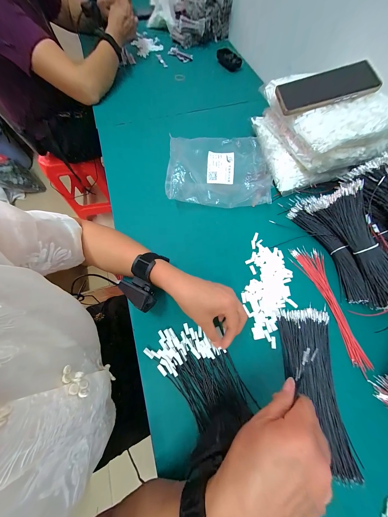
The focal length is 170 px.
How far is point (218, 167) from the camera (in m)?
0.356
